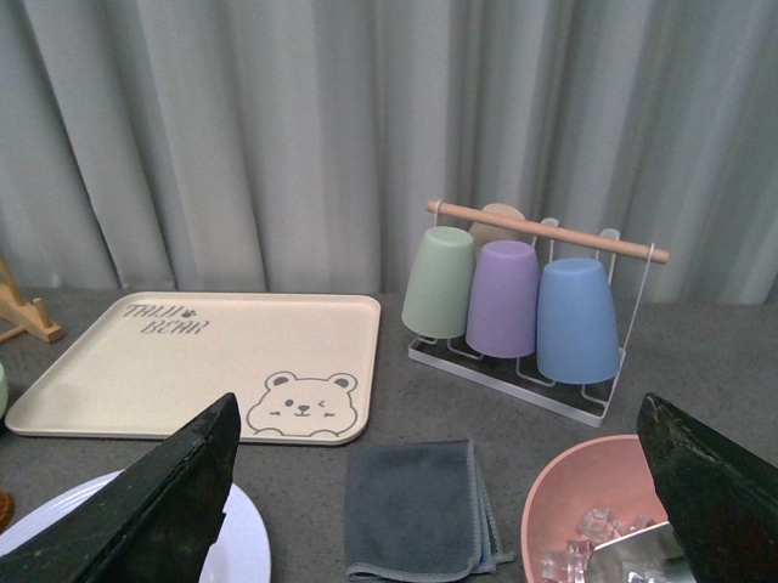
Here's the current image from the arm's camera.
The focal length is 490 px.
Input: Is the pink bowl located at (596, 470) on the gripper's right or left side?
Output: Looks like right.
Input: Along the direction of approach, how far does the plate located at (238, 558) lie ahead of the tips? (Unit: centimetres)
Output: About 13.4 cm along the axis.
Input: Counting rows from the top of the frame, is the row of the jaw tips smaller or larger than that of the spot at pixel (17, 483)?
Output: The row number is smaller for the jaw tips.
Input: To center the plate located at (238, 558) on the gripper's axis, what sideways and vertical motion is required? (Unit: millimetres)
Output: The alignment correction needed for the plate located at (238, 558) in the gripper frame is 120 mm left and 275 mm down.
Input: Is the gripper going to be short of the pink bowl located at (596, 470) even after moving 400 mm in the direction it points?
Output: no
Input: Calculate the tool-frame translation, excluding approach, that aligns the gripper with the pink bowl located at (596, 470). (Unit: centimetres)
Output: Aligning the claw with the pink bowl located at (596, 470) in the gripper's own frame takes 14.4 cm right and 21.9 cm down.
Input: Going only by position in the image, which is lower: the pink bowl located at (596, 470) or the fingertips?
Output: In the image, the pink bowl located at (596, 470) appears lower than the fingertips.
